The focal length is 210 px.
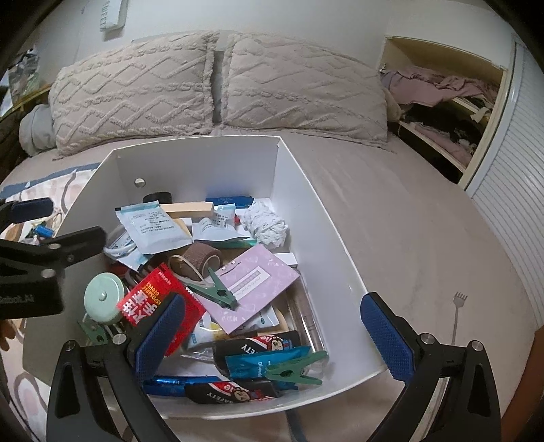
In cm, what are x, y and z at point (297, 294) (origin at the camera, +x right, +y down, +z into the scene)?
(2.5, 6.5, 22.2)

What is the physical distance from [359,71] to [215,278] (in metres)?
0.918

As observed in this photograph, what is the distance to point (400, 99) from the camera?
778 millimetres

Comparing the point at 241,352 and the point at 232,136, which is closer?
the point at 241,352

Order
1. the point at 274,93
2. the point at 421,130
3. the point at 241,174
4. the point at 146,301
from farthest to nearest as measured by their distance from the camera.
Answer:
the point at 421,130
the point at 274,93
the point at 241,174
the point at 146,301

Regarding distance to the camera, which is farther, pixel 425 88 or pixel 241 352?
pixel 425 88

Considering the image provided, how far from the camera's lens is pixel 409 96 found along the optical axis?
0.712 m

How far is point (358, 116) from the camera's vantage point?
66.4 centimetres

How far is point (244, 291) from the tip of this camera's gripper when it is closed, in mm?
75

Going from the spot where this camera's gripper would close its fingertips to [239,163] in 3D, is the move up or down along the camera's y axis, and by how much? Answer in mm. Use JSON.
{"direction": "up", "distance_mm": 144}

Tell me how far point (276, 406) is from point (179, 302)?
77 mm

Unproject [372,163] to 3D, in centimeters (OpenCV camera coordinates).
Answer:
(30.9, -22.2, 58.6)

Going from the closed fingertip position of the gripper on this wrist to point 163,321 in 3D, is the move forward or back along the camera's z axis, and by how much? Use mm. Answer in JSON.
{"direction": "back", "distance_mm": 50}

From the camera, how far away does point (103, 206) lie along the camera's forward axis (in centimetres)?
21.2

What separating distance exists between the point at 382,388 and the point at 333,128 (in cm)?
75.9

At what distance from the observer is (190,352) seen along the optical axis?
0.546 ft

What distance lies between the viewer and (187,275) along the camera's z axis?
0.202 meters

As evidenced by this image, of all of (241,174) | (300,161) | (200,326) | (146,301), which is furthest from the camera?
(300,161)

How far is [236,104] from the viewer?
1.853 feet

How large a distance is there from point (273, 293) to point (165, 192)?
0.222 metres

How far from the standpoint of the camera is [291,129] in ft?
2.175

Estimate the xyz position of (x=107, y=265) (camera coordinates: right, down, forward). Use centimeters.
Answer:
(-21.9, 4.1, 21.0)

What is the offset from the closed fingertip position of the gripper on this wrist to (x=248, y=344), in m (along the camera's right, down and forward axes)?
(-0.022, 0.055, 0.027)

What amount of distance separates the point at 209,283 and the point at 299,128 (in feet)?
2.121

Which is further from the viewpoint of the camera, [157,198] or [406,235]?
[406,235]

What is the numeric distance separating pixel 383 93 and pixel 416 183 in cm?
45.5

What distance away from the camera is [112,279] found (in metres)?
0.148
